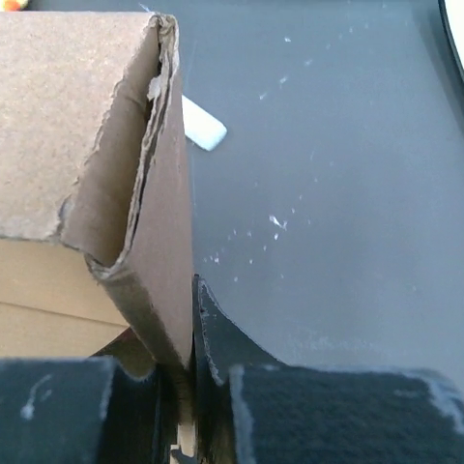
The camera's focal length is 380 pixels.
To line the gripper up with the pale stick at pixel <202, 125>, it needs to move 0.8 centimetres to the right.
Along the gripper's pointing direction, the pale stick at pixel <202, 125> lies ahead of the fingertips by 15.9 centimetres.
